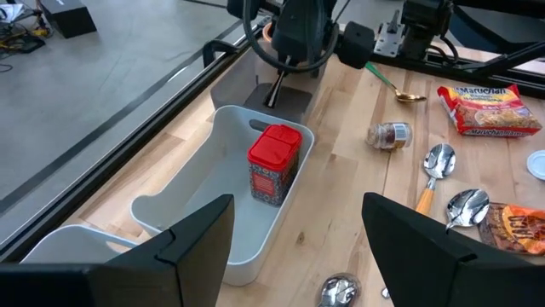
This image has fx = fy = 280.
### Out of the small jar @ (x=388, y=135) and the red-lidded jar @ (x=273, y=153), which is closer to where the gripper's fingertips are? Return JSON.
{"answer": "red-lidded jar"}

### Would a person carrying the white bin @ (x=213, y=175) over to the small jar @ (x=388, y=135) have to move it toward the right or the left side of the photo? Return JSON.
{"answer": "right"}

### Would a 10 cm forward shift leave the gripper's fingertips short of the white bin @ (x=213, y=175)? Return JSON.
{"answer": true}

